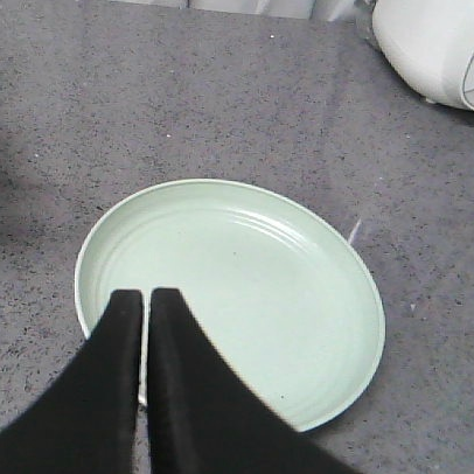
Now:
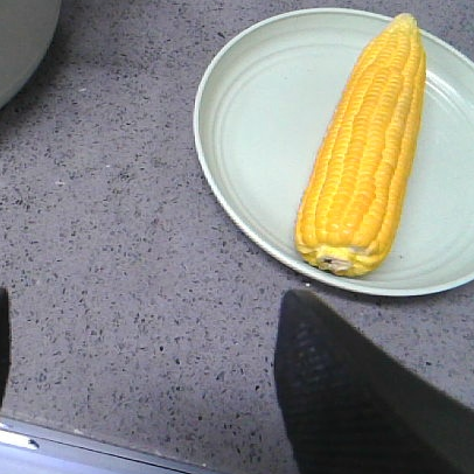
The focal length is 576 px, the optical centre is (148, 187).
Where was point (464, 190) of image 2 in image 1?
[326, 323]
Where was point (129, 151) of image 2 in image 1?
[17, 325]
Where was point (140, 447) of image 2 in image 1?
out of view
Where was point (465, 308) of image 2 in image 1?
[349, 435]
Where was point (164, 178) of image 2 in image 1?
[53, 347]
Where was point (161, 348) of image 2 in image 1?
out of view
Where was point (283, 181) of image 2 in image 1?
hidden
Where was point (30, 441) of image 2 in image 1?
out of view
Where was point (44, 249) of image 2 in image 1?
out of view
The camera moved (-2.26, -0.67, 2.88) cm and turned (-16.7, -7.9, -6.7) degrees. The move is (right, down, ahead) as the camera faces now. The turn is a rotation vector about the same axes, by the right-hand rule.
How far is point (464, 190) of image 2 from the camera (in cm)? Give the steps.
Same point in image 1: (326, 323)
Lens distortion: small
Without the rotation = (326, 323) rotated by (16.7, 7.9, 6.7) degrees = (403, 180)
Parallax in x = 403 - 464 = -61 px
Pixels from centre = 403 - 148 = 255 px
Depth = (focal length · move right - pixels from centre · move ahead) / parallax = (576 · (-2.26) - 255 · 2.88) / (-61) = (-1301.76 - 734.4) / (-61) = -2036.16 / (-61) = 33.4 cm
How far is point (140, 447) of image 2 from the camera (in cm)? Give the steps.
Same point in image 1: out of view, so can't triangulate
Depth by eye ≈ 27.8 cm
